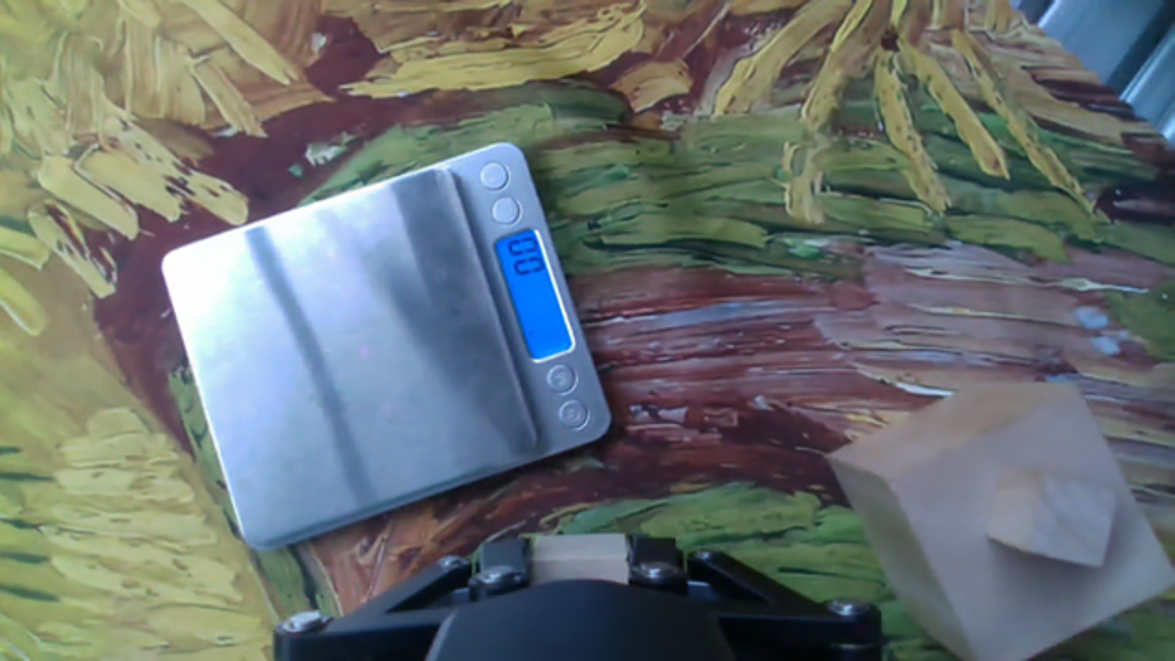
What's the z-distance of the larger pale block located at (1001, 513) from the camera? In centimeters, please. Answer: 21.3
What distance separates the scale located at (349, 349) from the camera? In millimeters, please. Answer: 272
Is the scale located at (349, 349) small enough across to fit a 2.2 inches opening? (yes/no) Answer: no
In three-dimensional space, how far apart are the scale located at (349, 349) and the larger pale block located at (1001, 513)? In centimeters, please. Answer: 19.7
